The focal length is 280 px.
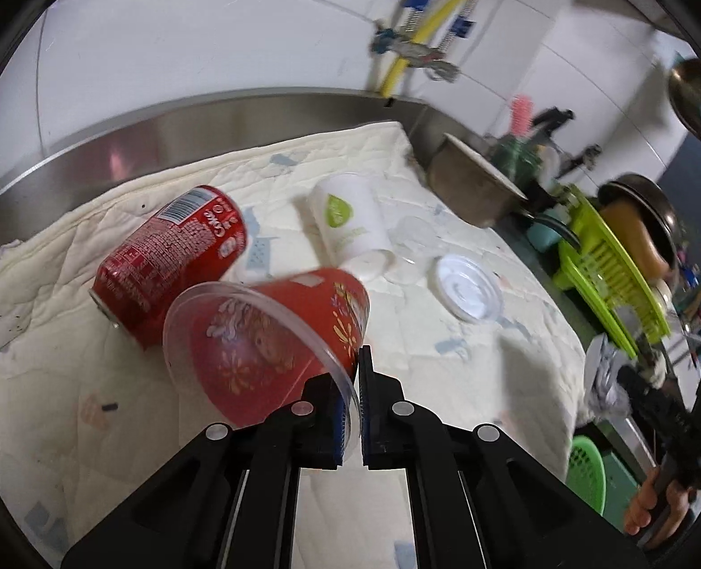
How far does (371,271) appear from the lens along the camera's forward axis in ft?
0.819

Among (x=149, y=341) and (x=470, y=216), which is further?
(x=470, y=216)

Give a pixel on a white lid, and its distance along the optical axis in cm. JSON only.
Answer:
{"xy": [468, 286], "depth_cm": 32.1}

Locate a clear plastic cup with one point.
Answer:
(412, 239)

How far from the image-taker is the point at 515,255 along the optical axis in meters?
0.443

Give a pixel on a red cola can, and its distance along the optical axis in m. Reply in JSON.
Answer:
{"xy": [172, 259], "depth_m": 0.132}

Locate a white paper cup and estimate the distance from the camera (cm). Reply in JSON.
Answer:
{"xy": [351, 223], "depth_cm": 22.2}

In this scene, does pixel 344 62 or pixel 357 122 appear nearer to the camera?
pixel 344 62

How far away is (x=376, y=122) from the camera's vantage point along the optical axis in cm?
39.6

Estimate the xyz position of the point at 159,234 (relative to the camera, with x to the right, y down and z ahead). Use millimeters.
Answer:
(-113, -30, 134)

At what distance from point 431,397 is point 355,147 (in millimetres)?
344

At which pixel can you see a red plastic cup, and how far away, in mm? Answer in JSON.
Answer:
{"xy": [261, 340], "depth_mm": 151}

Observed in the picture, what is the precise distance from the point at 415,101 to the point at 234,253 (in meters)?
0.494

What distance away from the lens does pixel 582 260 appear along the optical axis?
41.7 centimetres

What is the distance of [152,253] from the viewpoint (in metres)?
0.126

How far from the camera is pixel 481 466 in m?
0.055

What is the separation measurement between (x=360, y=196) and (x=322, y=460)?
0.700 ft

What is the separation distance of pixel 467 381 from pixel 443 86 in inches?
22.83

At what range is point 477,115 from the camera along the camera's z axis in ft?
1.546

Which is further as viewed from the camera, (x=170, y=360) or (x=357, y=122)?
(x=357, y=122)

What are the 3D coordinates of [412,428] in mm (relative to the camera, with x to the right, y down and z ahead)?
(18, 41, 70)

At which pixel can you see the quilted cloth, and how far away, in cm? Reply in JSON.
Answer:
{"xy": [463, 389], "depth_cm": 22.6}

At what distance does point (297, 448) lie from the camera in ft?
0.215
